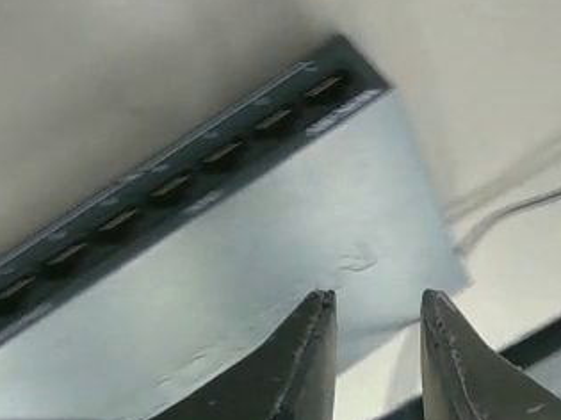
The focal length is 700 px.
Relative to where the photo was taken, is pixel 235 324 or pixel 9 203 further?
pixel 235 324

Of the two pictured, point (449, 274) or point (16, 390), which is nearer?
point (16, 390)

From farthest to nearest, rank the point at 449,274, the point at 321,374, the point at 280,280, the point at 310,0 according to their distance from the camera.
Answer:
1. the point at 449,274
2. the point at 280,280
3. the point at 310,0
4. the point at 321,374

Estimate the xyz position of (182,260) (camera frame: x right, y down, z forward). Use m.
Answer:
(-0.023, 0.012, 0.169)

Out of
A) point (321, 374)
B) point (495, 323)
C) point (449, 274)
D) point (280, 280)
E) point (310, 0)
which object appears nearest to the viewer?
point (321, 374)

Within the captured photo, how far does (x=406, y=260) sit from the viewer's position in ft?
0.68

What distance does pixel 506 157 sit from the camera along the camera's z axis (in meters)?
0.23

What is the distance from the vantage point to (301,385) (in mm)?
94

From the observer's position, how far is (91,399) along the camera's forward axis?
0.19 metres

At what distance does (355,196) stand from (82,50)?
0.07 meters

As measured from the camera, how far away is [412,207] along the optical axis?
0.629 feet

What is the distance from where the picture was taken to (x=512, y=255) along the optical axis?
0.919ft

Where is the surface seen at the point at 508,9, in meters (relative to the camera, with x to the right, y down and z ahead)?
(0.065, -0.057, 0.191)

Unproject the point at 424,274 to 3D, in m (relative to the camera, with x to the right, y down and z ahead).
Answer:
(0.046, 0.021, 0.216)

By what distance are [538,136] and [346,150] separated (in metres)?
0.10

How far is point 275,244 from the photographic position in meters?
0.18

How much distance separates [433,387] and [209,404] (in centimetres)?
3.2

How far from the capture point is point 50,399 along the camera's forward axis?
0.594 feet

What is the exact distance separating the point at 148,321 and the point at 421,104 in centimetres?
9.7

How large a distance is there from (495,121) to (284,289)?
90 mm

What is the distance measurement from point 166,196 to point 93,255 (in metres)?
0.02

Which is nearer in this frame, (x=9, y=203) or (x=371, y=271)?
(x=9, y=203)

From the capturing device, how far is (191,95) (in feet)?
0.56
